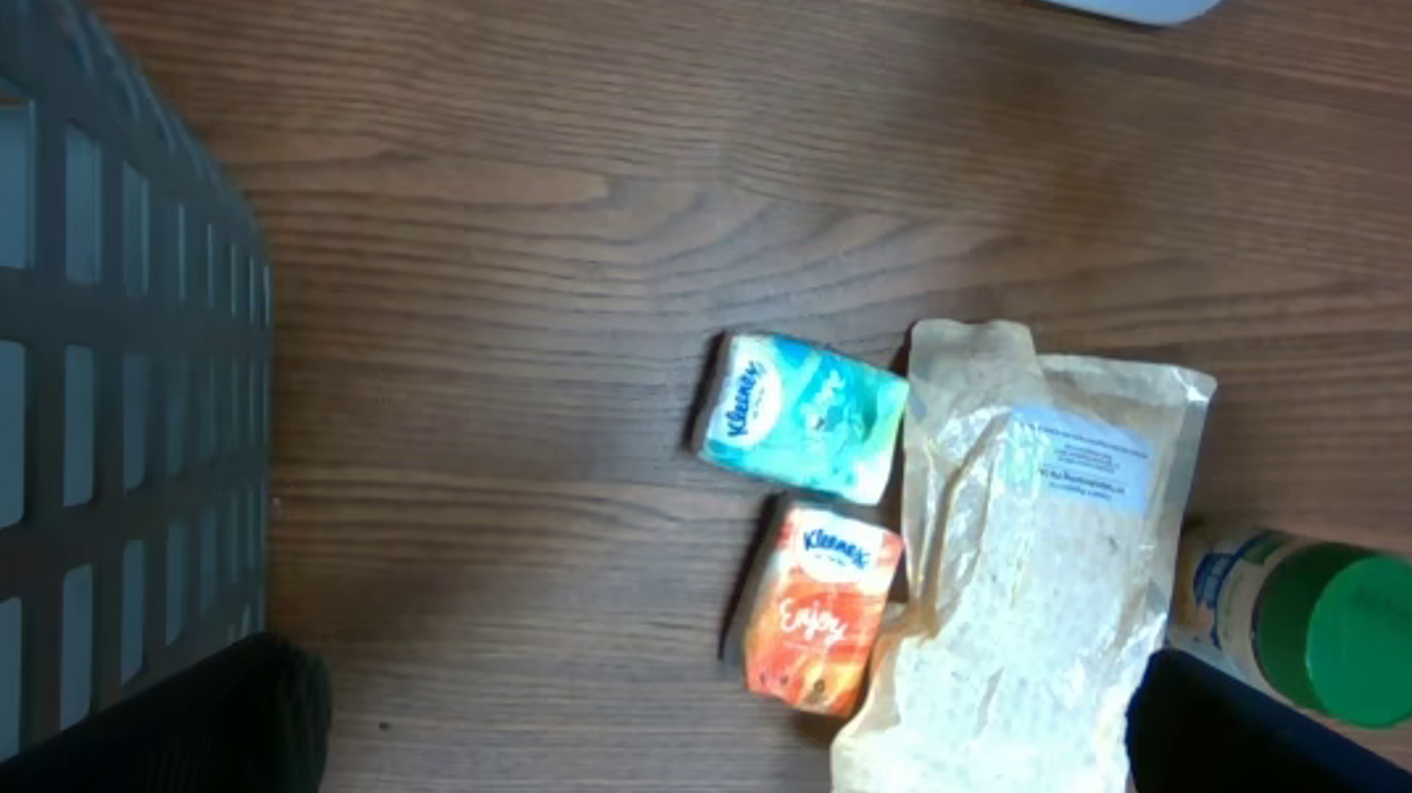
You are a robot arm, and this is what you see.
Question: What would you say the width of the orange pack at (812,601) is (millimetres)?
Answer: around 53 millimetres

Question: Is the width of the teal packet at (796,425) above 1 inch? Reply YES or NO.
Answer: YES

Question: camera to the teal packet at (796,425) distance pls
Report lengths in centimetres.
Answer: around 32.7 centimetres

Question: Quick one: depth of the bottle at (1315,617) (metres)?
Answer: around 0.311 metres

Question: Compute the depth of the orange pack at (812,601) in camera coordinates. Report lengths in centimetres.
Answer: around 33.2 centimetres

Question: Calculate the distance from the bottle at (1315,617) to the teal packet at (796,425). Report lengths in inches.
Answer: around 8.0 inches

